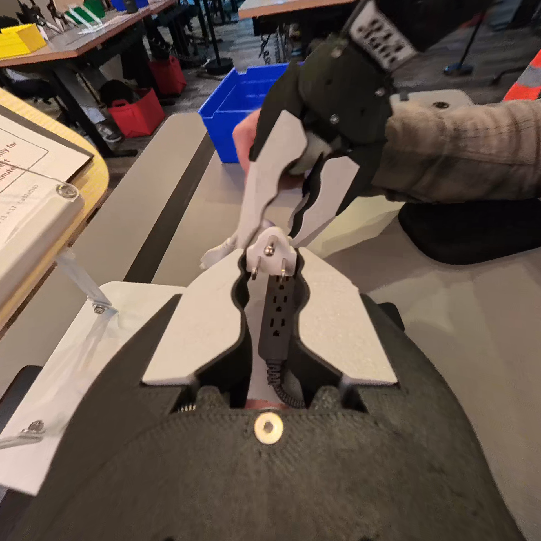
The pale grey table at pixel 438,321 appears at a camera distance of 26 cm.
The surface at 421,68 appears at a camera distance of 236 cm.
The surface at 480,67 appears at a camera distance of 222 cm.
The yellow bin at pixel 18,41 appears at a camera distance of 147 cm.
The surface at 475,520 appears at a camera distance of 4 cm.
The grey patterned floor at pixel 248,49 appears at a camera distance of 344 cm.
